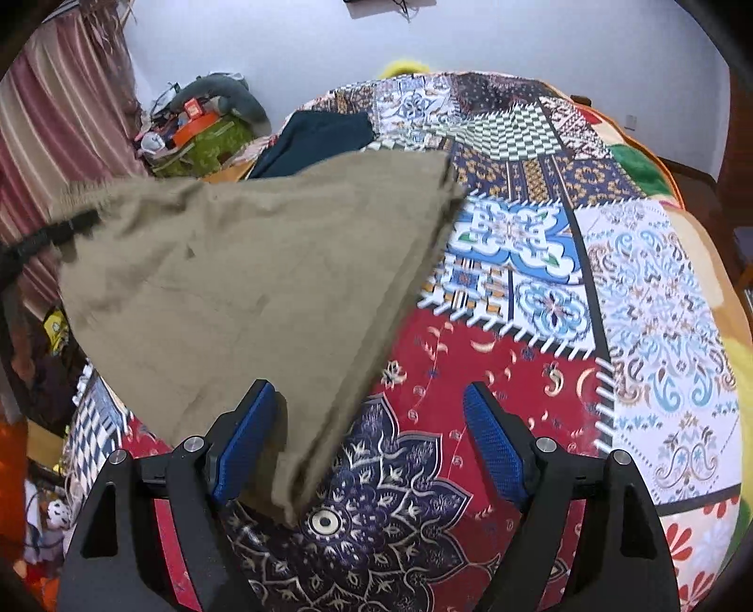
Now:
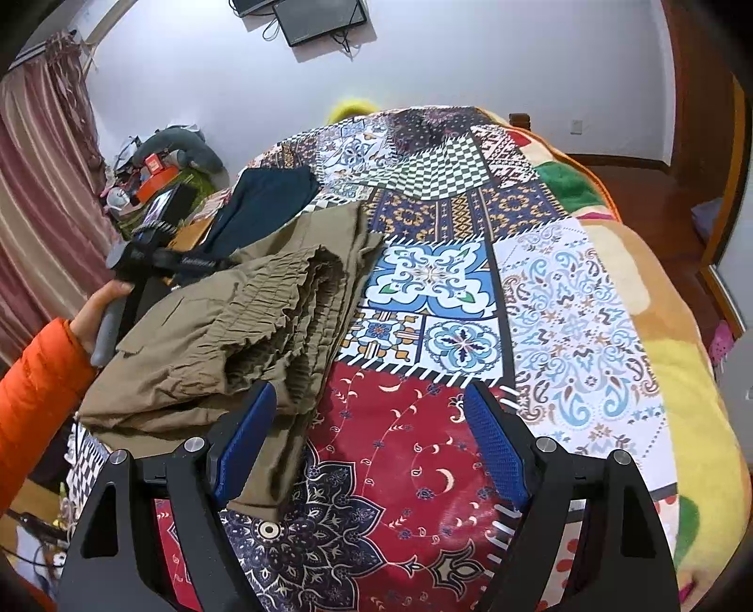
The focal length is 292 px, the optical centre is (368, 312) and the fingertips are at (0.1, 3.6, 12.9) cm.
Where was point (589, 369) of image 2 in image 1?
[679, 354]
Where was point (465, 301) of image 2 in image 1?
[548, 264]
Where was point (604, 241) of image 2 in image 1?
[683, 229]
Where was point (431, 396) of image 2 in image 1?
[526, 360]
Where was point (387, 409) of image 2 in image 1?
[479, 370]
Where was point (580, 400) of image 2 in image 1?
[672, 385]
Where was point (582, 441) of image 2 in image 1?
[673, 428]
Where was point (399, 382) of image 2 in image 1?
[493, 340]
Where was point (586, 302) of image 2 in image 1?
[672, 285]
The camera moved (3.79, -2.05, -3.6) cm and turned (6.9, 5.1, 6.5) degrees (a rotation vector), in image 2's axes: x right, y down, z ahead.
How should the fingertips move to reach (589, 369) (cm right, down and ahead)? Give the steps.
Same point in image 1: (679, 354)
Lens distortion: too large to triangulate
Depth by eye ≈ 14.6 cm
Right of the camera ≈ 14.4 cm
Down from the camera ≈ 3.7 cm
From the fingertips = (right, down, depth) - fingertips = (14.4, 3.7, 14.6) - (0.1, 3.6, 12.9) = (14.3, 0.1, 1.7) cm
Would closing now pinch that exact spot? no
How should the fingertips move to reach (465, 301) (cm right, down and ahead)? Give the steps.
Same point in image 1: (548, 264)
Lens distortion: too large to triangulate
Depth by eye ≈ 25.7 cm
Right of the camera ≈ 8.9 cm
Down from the camera ≈ -0.9 cm
From the fingertips = (right, down, depth) - fingertips = (8.9, -0.9, 25.7) - (0.1, 3.6, 12.9) = (8.8, -4.5, 12.8) cm
Would closing now pinch that exact spot? no
